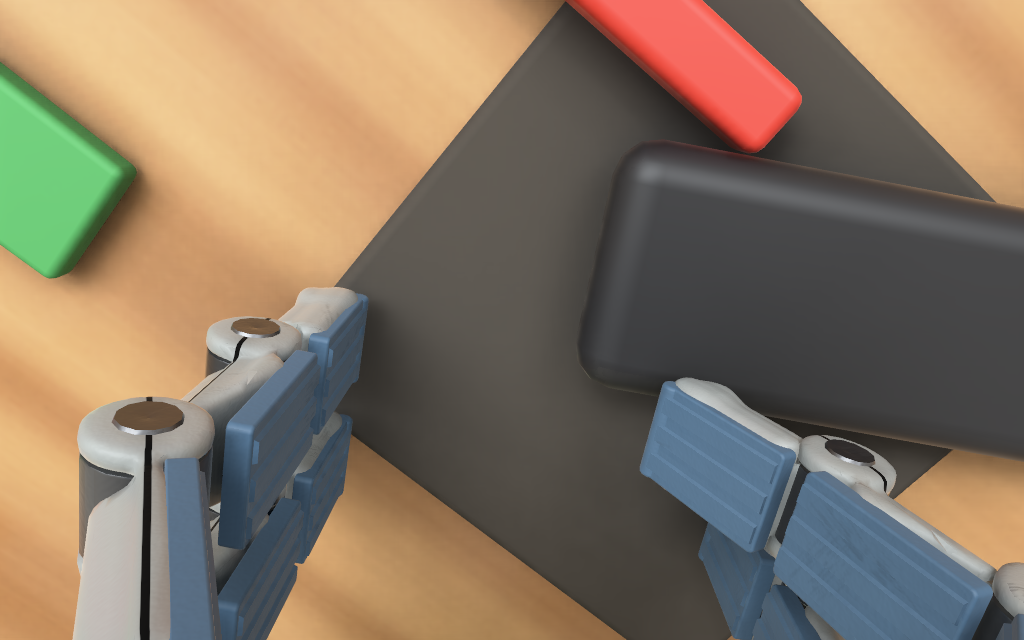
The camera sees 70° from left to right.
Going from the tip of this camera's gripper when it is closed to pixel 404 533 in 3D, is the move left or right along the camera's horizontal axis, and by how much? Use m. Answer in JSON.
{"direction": "left", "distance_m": 0.032}

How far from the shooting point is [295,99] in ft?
0.483

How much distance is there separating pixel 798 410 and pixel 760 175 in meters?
0.047

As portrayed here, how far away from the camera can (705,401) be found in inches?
5.11

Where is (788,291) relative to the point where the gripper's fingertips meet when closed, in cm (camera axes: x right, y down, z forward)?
(4.5, -3.4, -1.0)

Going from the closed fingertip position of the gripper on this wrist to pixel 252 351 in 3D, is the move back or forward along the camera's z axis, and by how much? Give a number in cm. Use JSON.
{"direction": "back", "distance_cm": 3.2}

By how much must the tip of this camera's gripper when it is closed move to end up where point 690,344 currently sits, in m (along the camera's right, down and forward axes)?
(0.028, -0.024, -0.007)

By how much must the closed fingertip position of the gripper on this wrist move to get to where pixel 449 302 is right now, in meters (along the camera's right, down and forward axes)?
(-0.020, -0.033, 0.011)

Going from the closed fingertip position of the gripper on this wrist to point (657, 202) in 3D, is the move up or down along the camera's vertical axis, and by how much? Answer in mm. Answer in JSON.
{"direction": "up", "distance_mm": 50}

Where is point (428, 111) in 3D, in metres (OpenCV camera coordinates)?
(-0.017, -0.042, 0.147)

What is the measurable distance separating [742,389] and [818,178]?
0.042m

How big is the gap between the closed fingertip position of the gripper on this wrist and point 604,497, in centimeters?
3.1

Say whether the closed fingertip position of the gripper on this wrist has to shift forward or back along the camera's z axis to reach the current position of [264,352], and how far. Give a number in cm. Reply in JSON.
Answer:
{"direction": "back", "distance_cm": 3.1}

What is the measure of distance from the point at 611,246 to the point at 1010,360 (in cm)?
7.9

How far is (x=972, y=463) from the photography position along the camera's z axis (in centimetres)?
16.9

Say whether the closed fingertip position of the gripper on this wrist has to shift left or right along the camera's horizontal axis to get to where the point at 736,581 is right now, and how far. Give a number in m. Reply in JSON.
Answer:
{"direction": "right", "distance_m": 0.038}

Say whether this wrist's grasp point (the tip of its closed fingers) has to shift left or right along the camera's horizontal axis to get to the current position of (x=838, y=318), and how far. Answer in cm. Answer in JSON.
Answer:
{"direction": "right", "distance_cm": 5.5}

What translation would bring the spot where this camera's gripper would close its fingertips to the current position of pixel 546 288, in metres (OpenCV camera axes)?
(0.001, -0.036, 0.009)

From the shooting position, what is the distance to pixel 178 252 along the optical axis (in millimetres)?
157

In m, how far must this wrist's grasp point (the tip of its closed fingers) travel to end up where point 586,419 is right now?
0.022
